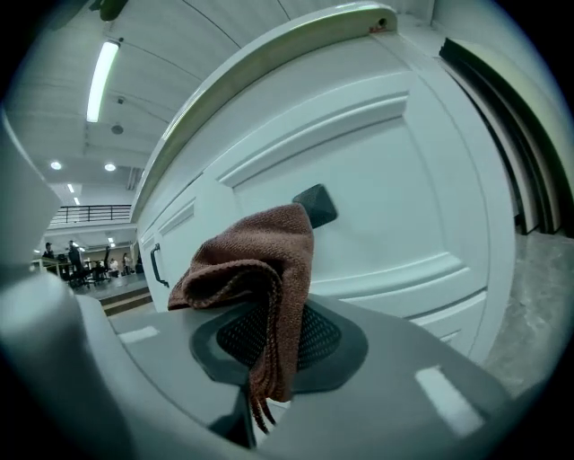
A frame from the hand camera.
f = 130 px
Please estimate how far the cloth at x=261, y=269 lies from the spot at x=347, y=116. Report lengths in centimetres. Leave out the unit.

14.3

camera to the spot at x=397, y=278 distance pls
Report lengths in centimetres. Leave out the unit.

9.2

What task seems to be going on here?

The gripper seems to be holding a cloth, perhaps to wipe the cabinet.

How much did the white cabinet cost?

The photo can't show that.

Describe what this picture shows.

A fisheye view shows a brown cloth at the end of a grey gripper, in front of white paneled cabinetry in a large room with ceiling lights and people in the background.

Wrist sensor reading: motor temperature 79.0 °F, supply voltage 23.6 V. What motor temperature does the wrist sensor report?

79.0 °F

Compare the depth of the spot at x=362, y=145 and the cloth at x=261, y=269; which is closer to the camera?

cloth at x=261, y=269

